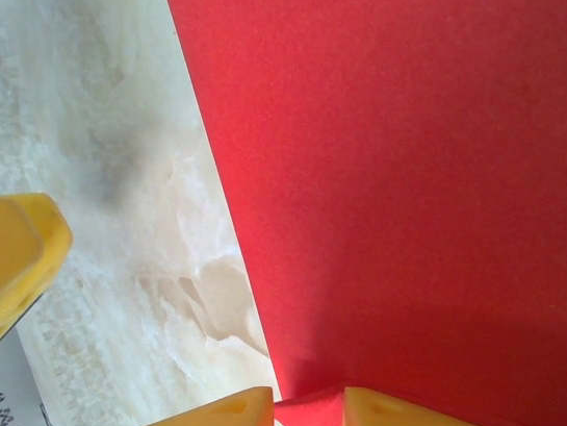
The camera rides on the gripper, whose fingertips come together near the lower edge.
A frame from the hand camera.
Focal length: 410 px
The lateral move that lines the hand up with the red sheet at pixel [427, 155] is 17 millimetres right.
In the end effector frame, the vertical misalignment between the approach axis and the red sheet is 59 millimetres up.
